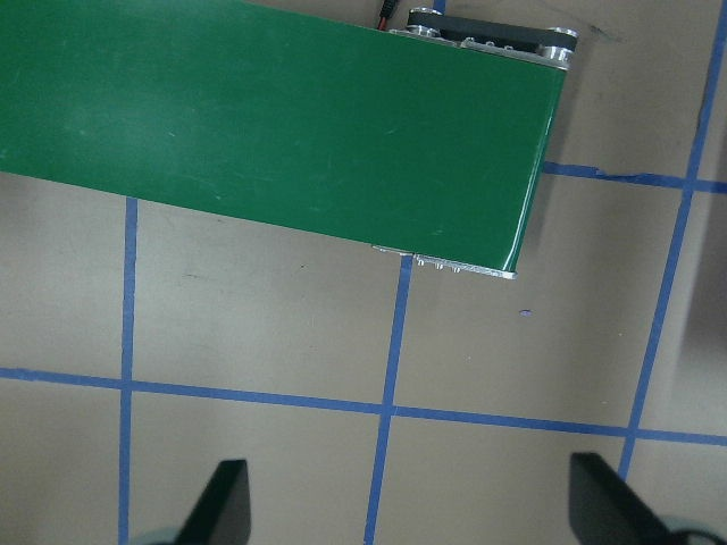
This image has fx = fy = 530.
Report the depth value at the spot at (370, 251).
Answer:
0.467 metres
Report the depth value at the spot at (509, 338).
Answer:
0.486 metres
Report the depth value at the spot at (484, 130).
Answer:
0.380 metres
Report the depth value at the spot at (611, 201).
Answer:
0.461 metres
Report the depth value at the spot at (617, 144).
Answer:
0.451 metres
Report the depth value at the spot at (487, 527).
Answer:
0.526 metres
